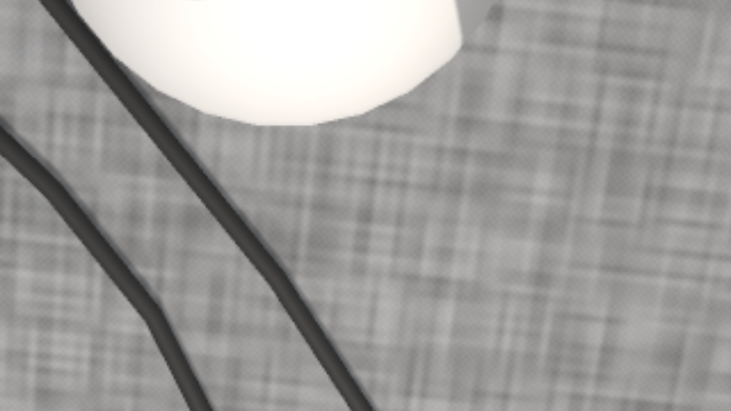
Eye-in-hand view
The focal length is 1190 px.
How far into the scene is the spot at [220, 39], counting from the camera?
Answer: 0.123 m from the camera.
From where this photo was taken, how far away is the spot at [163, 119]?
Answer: Its depth is about 0.176 m.
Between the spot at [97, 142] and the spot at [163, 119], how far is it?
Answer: Around 0.010 m, point to point.
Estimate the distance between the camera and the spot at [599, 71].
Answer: Around 0.175 m.
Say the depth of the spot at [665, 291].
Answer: Somewhere near 0.183 m.
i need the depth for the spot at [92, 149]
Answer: About 0.177 m from the camera.
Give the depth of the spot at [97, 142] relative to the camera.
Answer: The spot at [97, 142] sits about 0.176 m away.
